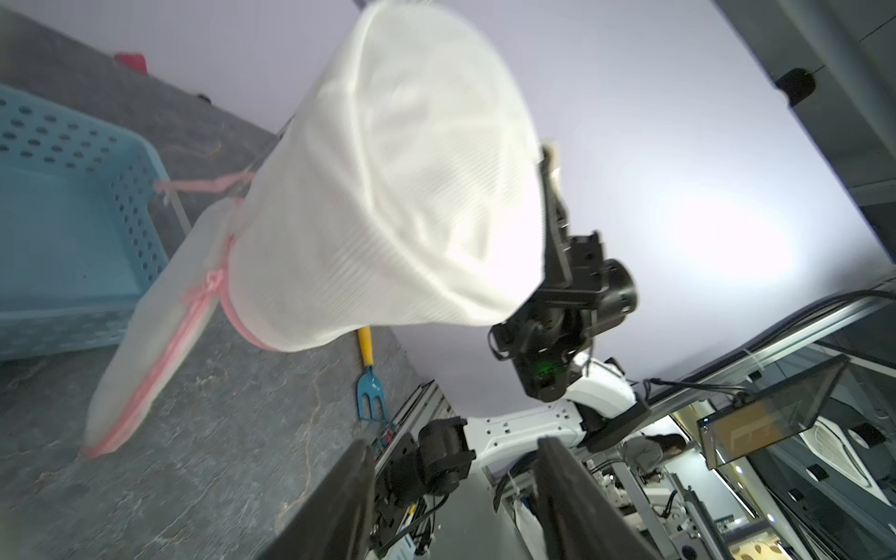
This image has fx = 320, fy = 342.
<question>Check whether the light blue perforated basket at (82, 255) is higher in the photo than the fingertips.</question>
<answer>Yes.</answer>
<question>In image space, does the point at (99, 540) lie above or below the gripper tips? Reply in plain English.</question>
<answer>The point at (99, 540) appears below the gripper tips in the frame.</answer>
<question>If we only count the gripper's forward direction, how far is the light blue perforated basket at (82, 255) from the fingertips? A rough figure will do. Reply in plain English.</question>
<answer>Roughly 9 inches ahead of the tips.</answer>
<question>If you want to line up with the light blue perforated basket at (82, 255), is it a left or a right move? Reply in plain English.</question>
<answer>Left, no doubt.</answer>
